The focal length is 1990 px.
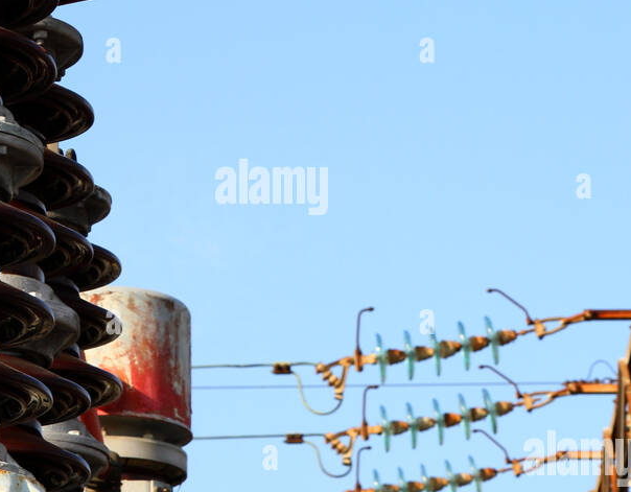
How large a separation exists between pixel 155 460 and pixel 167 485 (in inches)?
5.8

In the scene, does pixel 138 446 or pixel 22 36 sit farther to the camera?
pixel 138 446

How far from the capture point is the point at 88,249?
668cm

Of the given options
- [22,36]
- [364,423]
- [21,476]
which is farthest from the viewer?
[364,423]

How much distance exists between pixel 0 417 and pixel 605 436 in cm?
2514

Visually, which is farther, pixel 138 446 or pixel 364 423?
pixel 364 423

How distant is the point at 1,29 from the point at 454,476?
1013 inches

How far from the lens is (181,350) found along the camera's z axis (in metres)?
11.0

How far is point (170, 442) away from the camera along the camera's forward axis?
34.9ft

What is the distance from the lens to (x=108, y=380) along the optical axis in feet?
22.9

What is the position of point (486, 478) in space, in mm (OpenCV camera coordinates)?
(2633, 3593, 30833)

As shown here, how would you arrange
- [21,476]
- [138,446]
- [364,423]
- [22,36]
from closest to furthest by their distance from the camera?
1. [21,476]
2. [22,36]
3. [138,446]
4. [364,423]

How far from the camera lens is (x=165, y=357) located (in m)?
10.8

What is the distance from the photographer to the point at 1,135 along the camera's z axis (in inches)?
209

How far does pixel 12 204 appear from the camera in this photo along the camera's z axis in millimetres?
5743

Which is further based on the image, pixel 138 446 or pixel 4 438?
pixel 138 446

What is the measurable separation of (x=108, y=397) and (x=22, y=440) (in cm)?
113

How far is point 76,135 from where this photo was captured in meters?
6.86

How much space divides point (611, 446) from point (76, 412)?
22.7m

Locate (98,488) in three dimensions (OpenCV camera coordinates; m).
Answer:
(-0.96, 1.07, 8.81)

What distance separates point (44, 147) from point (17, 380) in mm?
894

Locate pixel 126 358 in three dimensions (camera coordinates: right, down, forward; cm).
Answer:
(-100, 60, 1058)

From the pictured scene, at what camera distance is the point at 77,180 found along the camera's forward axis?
6.81m
